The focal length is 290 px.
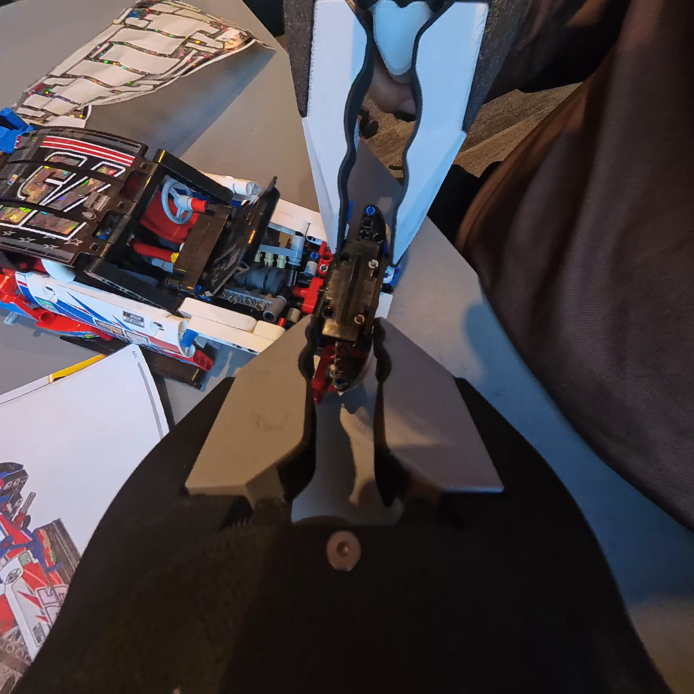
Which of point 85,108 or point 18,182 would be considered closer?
point 18,182

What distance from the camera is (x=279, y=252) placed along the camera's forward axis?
168 millimetres

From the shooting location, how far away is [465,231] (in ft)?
0.77

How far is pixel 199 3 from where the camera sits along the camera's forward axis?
29.1 cm

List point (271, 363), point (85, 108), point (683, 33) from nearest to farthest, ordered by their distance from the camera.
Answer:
1. point (271, 363)
2. point (683, 33)
3. point (85, 108)

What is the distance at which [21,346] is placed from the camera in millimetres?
191

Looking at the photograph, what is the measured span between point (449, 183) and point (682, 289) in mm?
269

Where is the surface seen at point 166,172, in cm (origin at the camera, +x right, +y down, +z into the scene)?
(-9.5, -9.2, 15.3)

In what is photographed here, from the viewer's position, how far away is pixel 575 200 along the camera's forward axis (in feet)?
0.50

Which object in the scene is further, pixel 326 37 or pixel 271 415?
pixel 326 37

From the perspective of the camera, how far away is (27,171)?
0.482 ft

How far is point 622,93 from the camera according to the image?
0.446 feet

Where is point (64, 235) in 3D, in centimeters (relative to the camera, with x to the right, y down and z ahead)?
(-12.9, -5.1, 13.3)

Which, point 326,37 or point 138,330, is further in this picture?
point 138,330

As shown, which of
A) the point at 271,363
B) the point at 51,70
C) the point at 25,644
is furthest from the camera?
the point at 51,70

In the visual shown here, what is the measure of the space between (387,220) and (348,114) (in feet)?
0.29

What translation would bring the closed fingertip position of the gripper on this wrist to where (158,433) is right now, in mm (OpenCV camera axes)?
(-110, 66, 18)

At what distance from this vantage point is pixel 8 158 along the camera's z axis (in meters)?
0.16

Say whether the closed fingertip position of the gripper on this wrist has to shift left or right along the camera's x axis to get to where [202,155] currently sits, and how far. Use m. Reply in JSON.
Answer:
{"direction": "left", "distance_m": 0.118}

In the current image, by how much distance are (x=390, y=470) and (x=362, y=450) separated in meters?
0.10

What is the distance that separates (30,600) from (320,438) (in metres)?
0.17

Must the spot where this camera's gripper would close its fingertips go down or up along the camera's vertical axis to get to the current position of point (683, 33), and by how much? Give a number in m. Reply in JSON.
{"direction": "up", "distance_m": 0.115}

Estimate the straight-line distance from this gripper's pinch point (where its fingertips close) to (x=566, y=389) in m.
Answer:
0.13

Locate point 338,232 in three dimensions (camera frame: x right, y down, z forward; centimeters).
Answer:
(-0.5, -6.1, 15.5)

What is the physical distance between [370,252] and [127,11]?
0.37m

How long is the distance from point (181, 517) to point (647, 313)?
186mm

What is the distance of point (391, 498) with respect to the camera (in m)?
0.16
